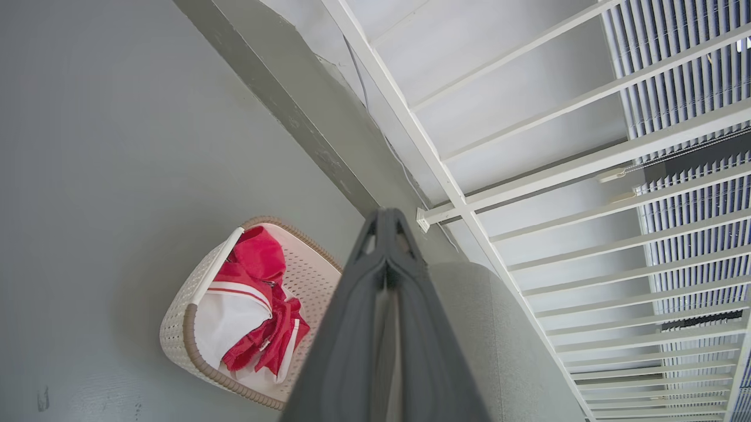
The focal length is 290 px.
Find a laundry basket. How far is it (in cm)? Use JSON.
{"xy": [314, 271], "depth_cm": 53.5}
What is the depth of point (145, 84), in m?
0.48
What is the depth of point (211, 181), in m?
0.52
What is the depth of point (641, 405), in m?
1.37
